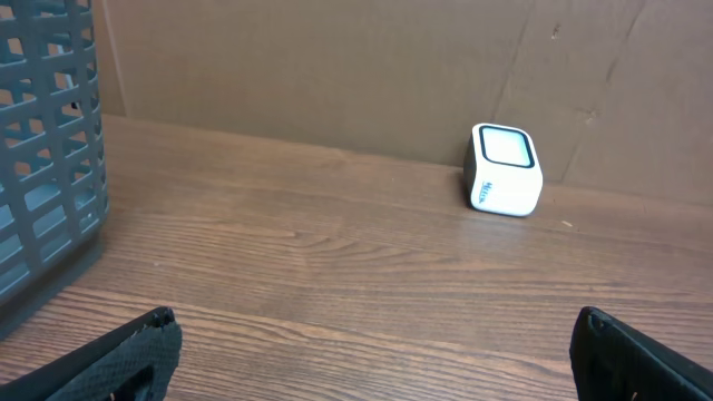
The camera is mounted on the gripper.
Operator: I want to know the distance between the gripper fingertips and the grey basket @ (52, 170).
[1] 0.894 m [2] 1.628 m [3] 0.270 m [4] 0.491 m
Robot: 3
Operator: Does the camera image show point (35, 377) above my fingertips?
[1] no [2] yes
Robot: 1
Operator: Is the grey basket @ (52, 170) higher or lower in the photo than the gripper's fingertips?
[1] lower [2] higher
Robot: 2
